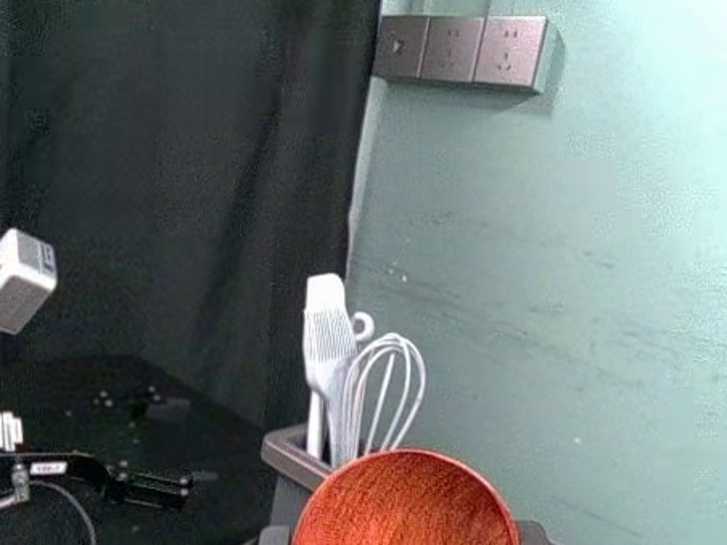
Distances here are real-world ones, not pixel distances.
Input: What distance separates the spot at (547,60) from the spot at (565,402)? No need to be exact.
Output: 18 inches
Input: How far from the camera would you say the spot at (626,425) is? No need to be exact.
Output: 31 inches
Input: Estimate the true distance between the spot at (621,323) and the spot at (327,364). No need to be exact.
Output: 22 inches
